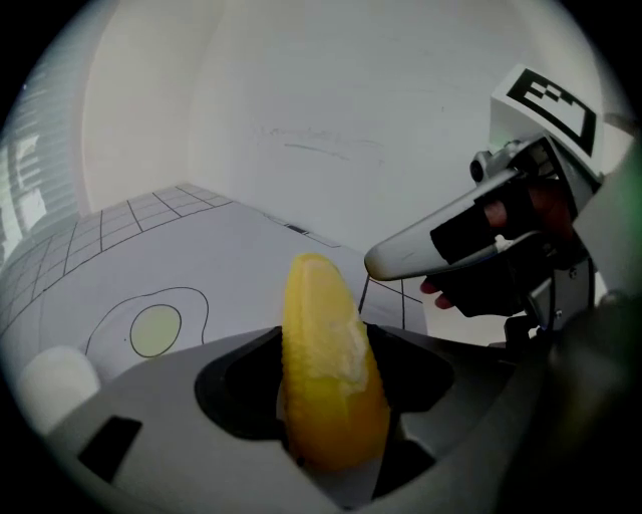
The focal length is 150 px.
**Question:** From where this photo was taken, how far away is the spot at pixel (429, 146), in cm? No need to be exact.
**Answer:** 14 cm

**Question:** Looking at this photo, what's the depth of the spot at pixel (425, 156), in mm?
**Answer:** 148 mm

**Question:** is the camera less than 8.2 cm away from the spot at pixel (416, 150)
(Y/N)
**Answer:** N

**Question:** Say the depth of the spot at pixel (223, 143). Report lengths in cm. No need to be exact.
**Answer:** 24 cm

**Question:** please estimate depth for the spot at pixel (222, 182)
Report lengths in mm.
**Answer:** 279 mm

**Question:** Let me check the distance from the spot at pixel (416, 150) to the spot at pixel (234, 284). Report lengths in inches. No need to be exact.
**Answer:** 10 in

